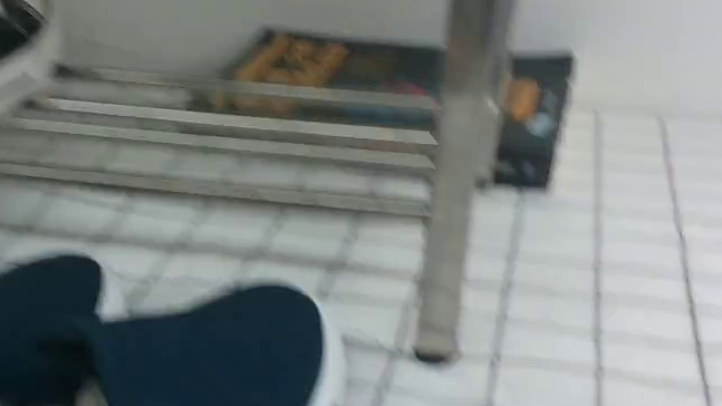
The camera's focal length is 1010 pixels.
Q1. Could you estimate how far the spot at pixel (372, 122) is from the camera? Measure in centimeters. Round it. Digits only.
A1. 73

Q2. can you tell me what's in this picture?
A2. a blurry view of a metal rack standing on a white tiled floor, with dark blue rounded objects with white edges in front and a dark printed package behind it.

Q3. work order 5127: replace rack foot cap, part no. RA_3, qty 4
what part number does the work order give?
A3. RA_3

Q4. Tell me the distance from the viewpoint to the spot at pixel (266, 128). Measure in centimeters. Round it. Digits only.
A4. 70

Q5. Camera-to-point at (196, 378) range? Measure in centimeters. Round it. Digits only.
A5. 39

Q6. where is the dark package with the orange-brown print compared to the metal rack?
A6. it's behind the metal rack, next to the white wall.

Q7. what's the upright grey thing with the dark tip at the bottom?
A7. a metal rack leg

